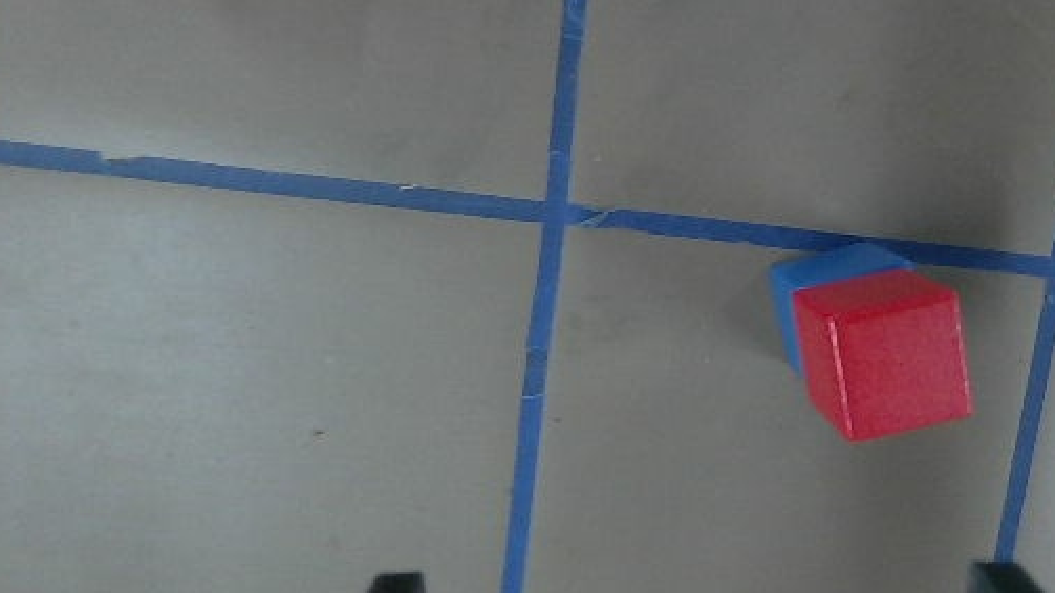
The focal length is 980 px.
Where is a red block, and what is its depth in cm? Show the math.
Position in the image: (881, 334)
Opposite edges: (868, 275), (899, 431)
Span in the image = √((899 - 868)² + (431 - 275)²) = 159 px
Physical span ≈ 6.2 cm
Depth = focal length × physical span / span in the image = 980 × 6.2 / 159 = 38.2 cm
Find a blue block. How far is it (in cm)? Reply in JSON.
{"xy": [854, 260], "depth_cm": 41.6}
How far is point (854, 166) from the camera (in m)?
0.438
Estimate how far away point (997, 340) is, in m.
0.458
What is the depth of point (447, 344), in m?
0.431
